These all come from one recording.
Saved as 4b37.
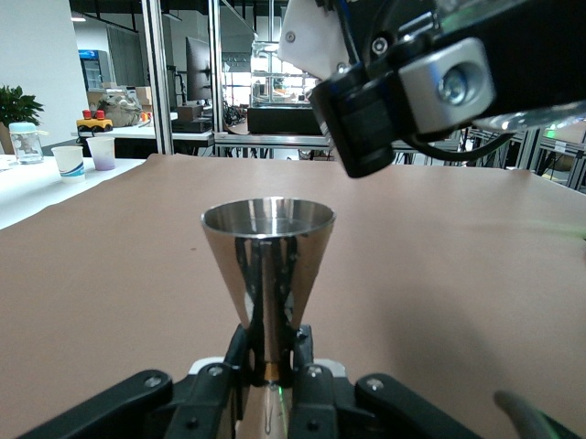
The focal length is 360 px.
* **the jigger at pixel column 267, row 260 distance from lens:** 107 mm
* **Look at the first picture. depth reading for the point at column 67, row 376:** 298 mm
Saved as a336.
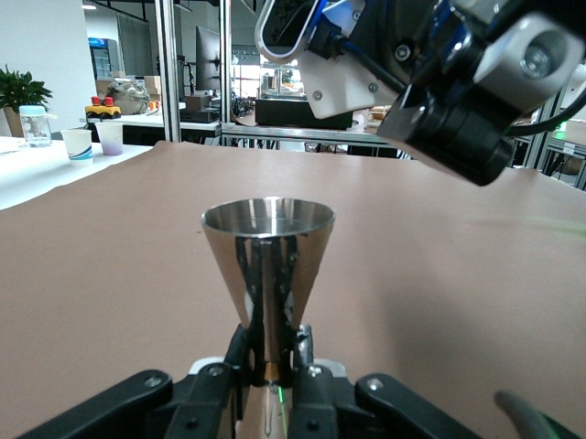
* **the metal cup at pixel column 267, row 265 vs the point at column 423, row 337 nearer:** the metal cup at pixel column 267, row 265
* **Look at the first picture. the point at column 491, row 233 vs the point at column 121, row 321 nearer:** the point at column 121, row 321
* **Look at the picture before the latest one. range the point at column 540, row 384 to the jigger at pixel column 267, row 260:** 320 mm
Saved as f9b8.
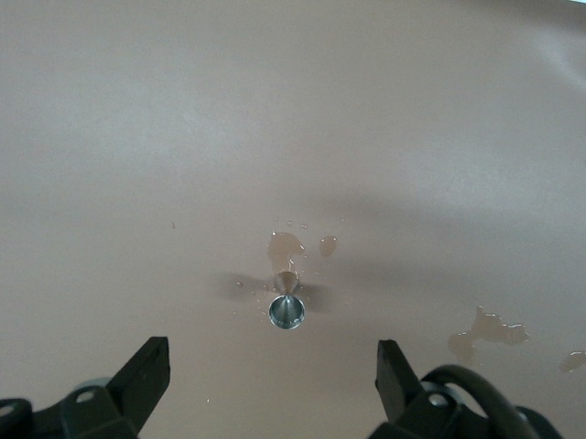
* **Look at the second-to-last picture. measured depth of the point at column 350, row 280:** 433 mm
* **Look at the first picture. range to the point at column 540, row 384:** 303 mm
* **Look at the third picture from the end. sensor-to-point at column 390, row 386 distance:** 109 mm
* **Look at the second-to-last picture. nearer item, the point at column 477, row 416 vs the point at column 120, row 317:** the point at column 477, row 416
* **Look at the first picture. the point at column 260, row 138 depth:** 1702 mm
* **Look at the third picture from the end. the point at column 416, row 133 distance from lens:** 168 mm
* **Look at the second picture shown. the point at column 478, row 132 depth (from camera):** 162 mm
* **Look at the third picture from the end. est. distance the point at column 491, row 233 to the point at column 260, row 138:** 1270 mm
